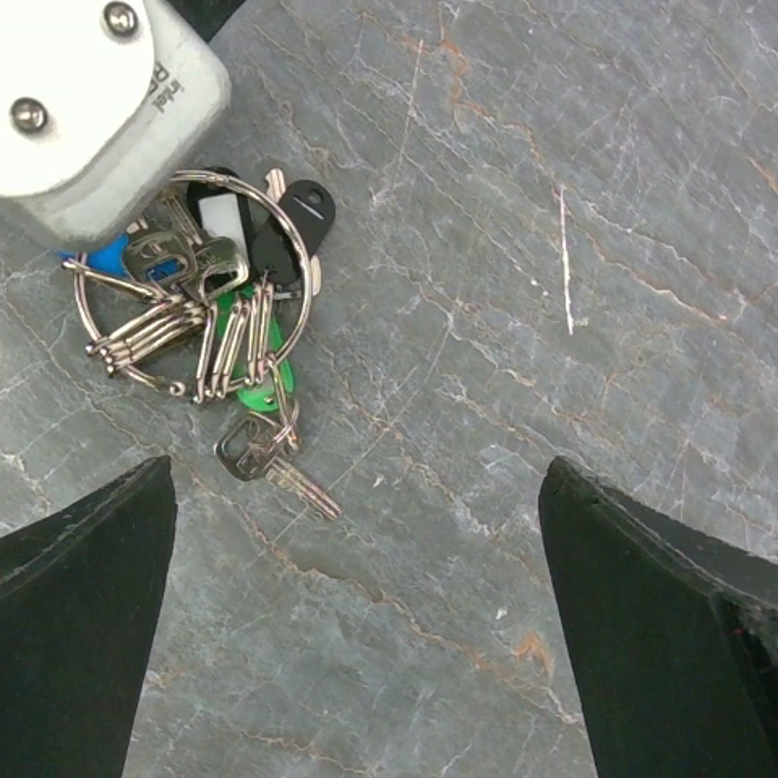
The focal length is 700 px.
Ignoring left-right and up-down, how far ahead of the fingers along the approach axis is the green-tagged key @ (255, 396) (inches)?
Approximately 3.1 in
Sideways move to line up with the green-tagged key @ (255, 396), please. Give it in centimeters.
Left: 3.9 cm
